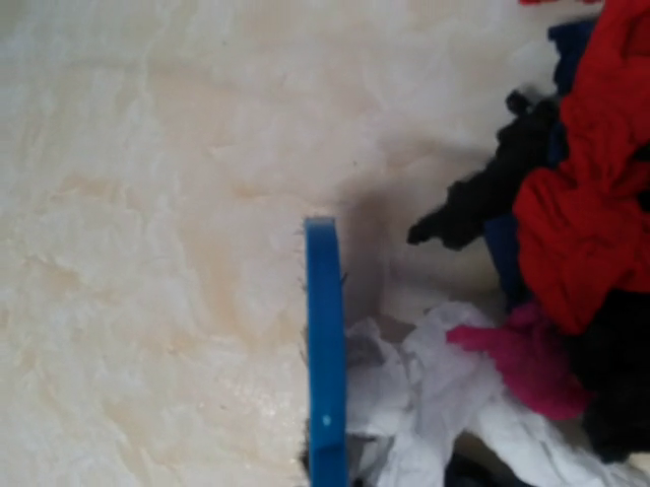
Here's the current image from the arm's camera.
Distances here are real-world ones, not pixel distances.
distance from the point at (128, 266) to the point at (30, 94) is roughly 13.7 centimetres
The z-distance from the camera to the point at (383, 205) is 18.1 centimetres.
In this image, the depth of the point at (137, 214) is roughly 23.5 centimetres.
